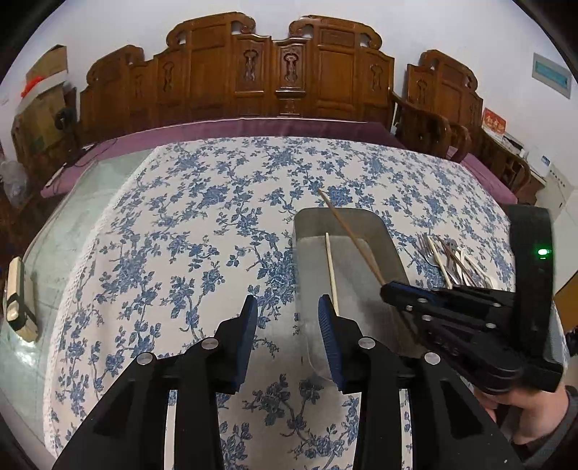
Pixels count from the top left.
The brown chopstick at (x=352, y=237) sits 292 millimeters from the camera.
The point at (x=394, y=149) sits 590 millimeters from the camera.
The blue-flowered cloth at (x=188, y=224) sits 332 millimeters from the camera.
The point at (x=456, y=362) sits 86 millimeters from the camera.
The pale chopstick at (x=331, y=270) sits 285 millimeters from the camera.
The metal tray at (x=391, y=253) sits 259 millimeters from the camera.
